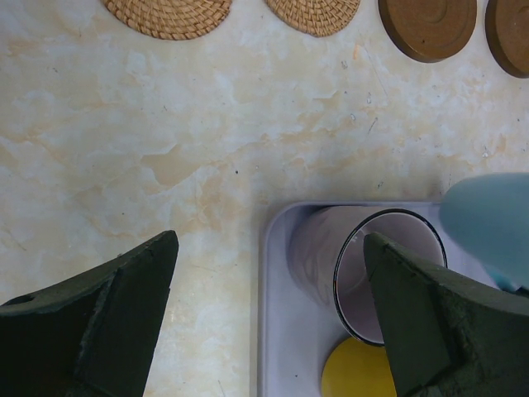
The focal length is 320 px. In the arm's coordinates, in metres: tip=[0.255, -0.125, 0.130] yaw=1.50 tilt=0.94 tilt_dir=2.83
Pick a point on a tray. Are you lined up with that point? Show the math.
Tray: pixel (300, 332)
Going straight down, the gripper lands at: (228, 227)
Gap right in the picture ~ 0.064 m
Gap up in the picture ~ -0.094 m
Picture right, in the arm's axes = (cos(yaw), sin(yaw)) = (cos(1.50), sin(1.50)) = (0.071, 0.997)
Picture up, in the arm's axes = (-sin(yaw), cos(yaw)) = (-0.997, 0.071)
Move = gap right * picture right + gap up * picture up = 0.064 * (0.071, 0.997) + (-0.094) * (-0.997, 0.071) = (0.098, 0.057) m
New position = tip + move = (0.255, -0.125) + (0.098, 0.057) = (0.353, -0.068) m
Distance to move = sqrt(0.098**2 + 0.057**2) = 0.113 m
Lined up (within 0.02 m)? 0.113 >= 0.02, so no
